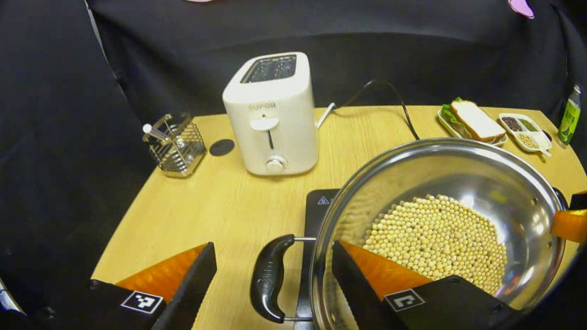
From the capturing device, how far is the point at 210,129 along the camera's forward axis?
0.472 metres

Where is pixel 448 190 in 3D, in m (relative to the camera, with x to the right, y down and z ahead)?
(0.176, 0.036, 0.215)

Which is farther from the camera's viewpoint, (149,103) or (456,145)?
(149,103)

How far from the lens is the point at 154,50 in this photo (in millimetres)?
439

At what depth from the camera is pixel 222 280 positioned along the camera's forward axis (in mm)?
224

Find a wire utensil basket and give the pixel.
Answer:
(176, 144)

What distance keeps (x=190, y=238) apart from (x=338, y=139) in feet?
1.011

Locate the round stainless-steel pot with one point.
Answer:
(465, 190)

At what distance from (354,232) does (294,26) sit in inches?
18.84

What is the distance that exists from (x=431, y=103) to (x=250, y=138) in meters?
0.534

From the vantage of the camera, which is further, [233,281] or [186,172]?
[186,172]

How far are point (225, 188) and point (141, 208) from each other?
0.490ft

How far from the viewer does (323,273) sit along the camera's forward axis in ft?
0.451

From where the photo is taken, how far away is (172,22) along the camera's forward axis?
1.286ft

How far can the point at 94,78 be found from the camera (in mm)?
381

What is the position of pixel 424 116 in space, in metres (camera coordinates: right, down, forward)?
(0.296, -0.118, 0.444)

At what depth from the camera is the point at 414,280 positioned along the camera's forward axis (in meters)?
0.090

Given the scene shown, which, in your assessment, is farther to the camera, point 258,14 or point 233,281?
point 258,14

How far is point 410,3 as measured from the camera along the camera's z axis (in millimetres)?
353

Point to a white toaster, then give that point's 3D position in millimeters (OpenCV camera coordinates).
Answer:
(271, 112), at (-26, -71, 265)
